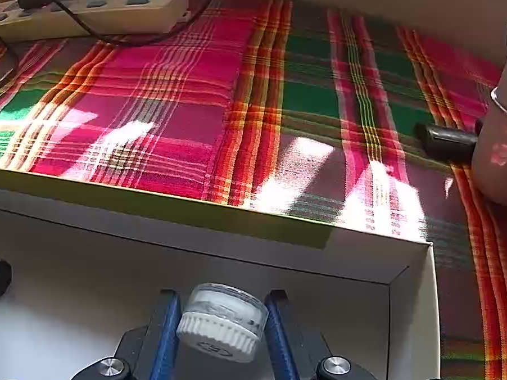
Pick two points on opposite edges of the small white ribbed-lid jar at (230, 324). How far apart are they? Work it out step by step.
Actual size ~ 2.6 cm
Edges: (185, 307), (261, 336)
Apparent size = sqrt((261 - 185)**2 + (336 - 307)**2) = 81 px
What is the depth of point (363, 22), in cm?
29.2
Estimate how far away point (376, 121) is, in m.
0.20
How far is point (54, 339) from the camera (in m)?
0.12
